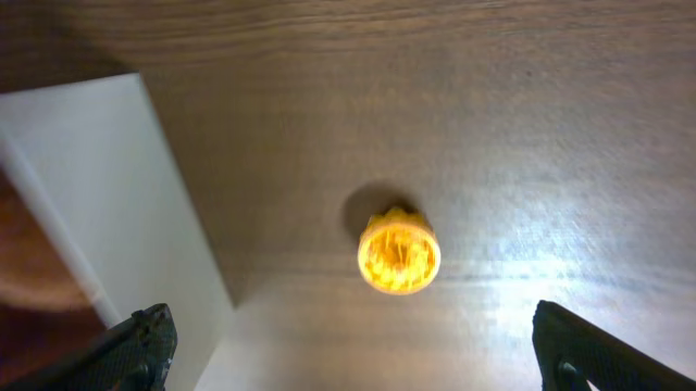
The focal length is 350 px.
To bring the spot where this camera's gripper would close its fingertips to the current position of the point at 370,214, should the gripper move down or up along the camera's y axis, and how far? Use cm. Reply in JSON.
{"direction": "up", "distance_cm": 2.1}

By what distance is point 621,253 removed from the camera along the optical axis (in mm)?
231

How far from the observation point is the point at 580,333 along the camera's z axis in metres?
0.076

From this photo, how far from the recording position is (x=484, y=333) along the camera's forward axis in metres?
0.272

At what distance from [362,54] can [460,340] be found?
0.224m

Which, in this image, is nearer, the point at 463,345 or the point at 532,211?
the point at 532,211

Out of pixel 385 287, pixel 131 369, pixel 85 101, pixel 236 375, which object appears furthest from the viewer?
pixel 236 375

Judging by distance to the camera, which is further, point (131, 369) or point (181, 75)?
point (181, 75)

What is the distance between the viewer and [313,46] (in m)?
0.198

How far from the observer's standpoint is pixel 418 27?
0.619ft

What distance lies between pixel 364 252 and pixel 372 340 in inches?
4.12

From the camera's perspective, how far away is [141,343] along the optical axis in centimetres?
8.0

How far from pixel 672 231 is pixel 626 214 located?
32 millimetres

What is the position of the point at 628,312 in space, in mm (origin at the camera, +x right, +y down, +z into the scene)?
(203, 85, 250)

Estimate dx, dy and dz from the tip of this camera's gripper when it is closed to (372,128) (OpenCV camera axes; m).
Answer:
(0.017, -0.075, 0.119)

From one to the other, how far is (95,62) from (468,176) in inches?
9.45

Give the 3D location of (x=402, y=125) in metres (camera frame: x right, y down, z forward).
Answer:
(0.035, -0.041, 0.211)

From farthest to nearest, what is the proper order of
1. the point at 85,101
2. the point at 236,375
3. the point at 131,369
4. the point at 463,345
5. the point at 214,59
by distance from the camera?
the point at 236,375, the point at 463,345, the point at 214,59, the point at 85,101, the point at 131,369

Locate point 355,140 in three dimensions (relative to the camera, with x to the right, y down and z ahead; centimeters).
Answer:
(0.6, -3.3, 21.8)

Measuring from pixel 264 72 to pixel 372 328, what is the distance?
0.674 ft

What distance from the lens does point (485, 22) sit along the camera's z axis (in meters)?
0.184

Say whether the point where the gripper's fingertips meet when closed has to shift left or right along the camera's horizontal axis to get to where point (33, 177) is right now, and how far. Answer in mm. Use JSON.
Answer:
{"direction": "left", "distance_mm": 133}

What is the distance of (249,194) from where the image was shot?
0.791 feet

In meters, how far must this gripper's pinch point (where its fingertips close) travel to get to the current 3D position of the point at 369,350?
0.219

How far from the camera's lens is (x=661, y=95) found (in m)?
0.190

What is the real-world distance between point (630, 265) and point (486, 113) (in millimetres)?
148

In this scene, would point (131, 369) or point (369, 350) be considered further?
point (369, 350)
